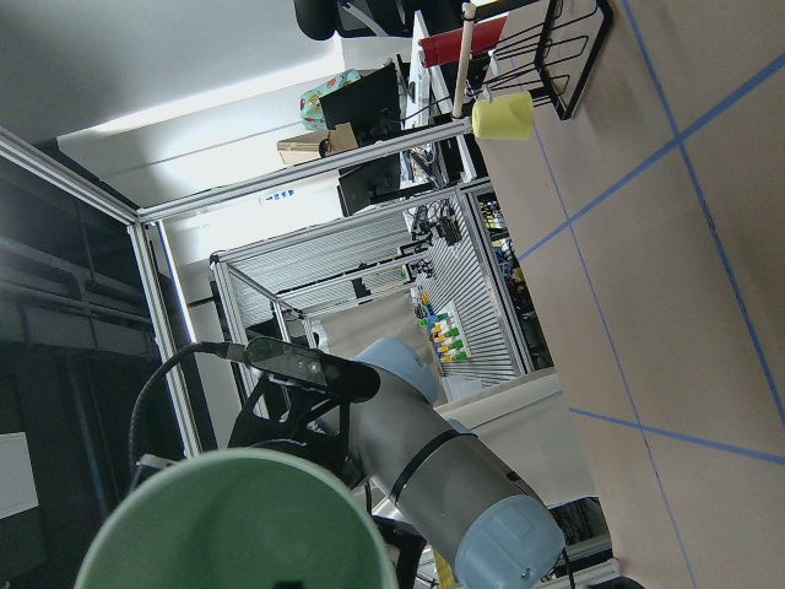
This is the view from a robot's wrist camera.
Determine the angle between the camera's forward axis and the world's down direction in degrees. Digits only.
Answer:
87
